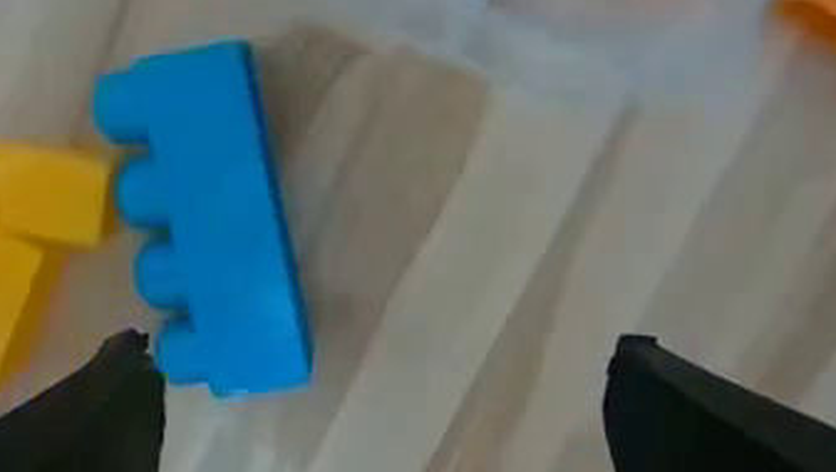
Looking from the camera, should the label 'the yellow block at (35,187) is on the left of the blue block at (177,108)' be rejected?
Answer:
No.
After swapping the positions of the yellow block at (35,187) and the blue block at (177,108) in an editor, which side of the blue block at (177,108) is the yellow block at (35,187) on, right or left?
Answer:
Right.
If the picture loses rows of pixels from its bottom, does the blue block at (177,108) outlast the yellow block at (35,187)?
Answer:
Yes.
